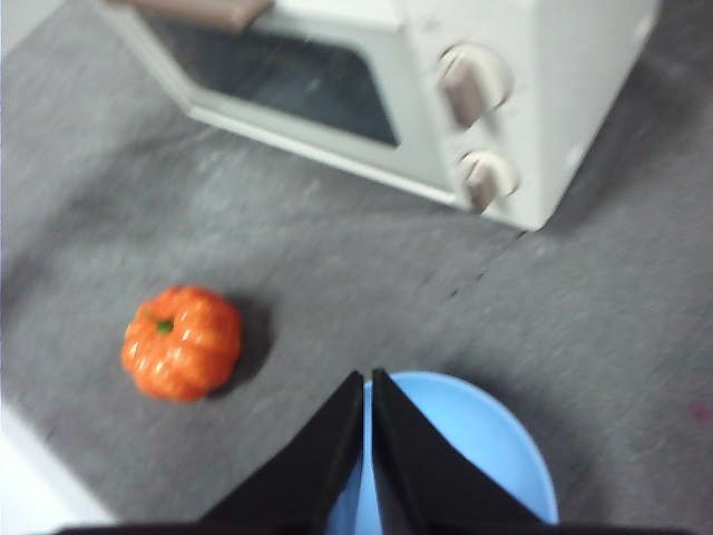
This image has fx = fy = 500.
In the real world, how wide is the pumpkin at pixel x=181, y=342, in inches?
About 3.1 inches.
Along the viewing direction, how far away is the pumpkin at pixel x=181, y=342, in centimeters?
About 34.0 centimeters.
